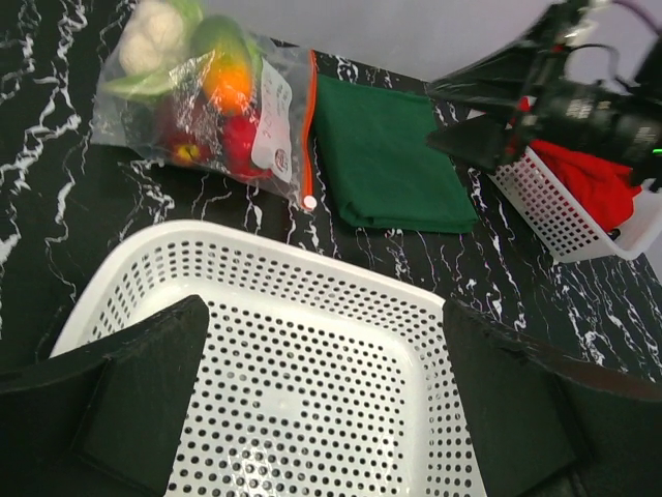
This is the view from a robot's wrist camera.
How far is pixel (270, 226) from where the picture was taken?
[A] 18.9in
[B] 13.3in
[A] 18.9in
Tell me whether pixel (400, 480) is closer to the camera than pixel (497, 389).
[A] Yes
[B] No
[B] No
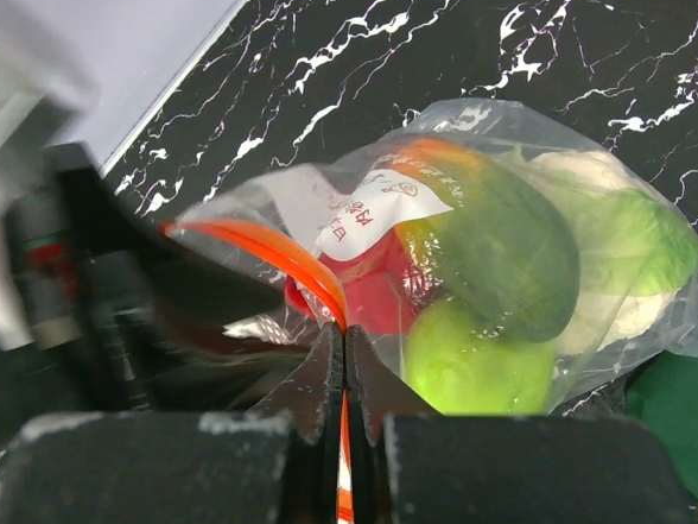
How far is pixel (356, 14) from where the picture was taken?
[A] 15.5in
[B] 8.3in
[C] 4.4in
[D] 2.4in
[A] 15.5in
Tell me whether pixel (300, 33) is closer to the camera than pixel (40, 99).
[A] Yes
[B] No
[B] No
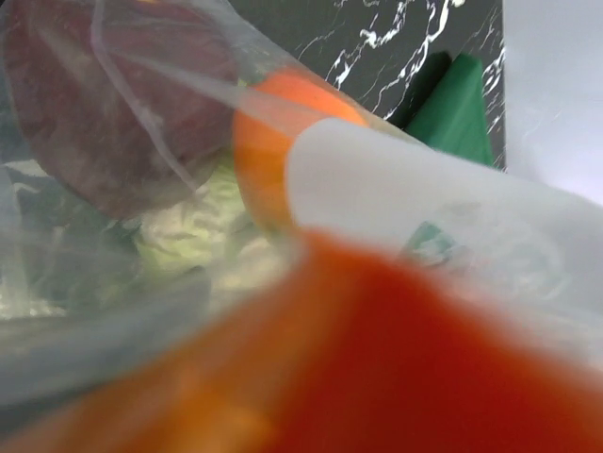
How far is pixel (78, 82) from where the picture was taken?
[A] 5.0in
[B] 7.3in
[A] 5.0in
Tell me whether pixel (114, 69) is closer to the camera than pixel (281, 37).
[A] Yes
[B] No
[A] Yes
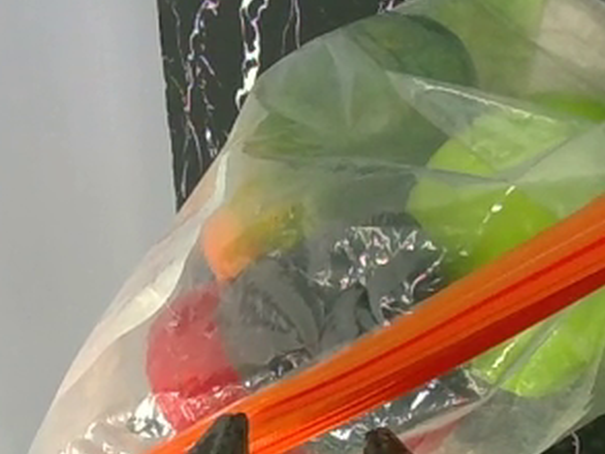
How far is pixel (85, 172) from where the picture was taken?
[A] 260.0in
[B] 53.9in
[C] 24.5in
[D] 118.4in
[C] 24.5in
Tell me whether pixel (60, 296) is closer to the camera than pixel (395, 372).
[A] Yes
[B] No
[B] No
